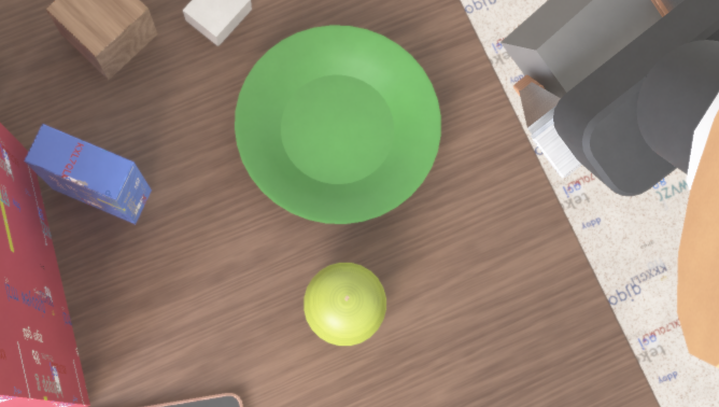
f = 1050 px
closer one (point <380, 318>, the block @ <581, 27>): The block @ <581, 27>.
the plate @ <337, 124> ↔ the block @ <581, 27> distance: 35 centimetres.
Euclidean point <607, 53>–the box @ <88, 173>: 37 centimetres.
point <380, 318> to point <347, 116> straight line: 16 centimetres.
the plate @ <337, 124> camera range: 81 centimetres.
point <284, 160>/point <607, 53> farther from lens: Point <284, 160>.
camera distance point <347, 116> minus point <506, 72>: -72 centimetres.
